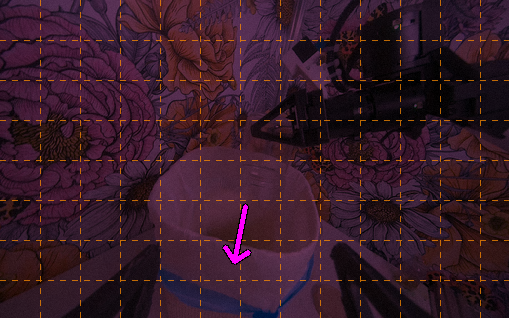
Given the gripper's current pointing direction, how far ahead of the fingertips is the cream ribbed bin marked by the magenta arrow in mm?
64 mm
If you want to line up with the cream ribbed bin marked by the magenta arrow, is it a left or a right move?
left
